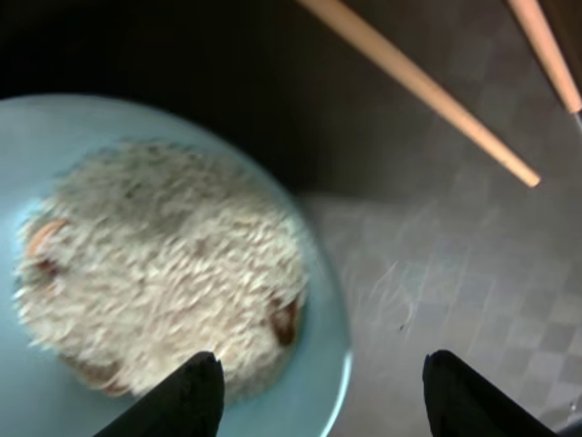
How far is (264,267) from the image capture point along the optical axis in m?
0.133

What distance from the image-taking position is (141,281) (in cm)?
13.8

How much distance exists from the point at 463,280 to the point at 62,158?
0.134m

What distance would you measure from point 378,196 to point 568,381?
106mm

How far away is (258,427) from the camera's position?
0.130m

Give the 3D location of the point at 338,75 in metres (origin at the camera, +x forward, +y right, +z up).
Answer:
(0.128, 0.014, 0.043)

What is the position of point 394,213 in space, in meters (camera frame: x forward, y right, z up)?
(0.140, 0.034, 0.002)

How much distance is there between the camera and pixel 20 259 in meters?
0.139

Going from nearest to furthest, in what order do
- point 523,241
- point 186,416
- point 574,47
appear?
1. point 186,416
2. point 574,47
3. point 523,241

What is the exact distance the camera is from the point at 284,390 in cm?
13.3

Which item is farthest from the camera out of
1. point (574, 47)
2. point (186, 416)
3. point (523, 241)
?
point (523, 241)

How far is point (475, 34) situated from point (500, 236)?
0.065 meters

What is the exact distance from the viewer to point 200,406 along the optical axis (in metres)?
0.086

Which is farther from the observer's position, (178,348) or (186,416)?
(178,348)

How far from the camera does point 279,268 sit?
134mm

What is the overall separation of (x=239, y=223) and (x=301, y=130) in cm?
3.5

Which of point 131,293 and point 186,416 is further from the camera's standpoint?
point 131,293

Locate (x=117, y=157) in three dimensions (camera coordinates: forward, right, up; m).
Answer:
(0.132, -0.052, 0.018)

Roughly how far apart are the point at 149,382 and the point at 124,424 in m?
0.087

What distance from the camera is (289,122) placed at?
13.3cm

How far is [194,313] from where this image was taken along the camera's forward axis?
0.140 metres

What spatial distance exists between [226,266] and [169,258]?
1.8cm

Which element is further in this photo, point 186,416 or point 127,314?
point 127,314
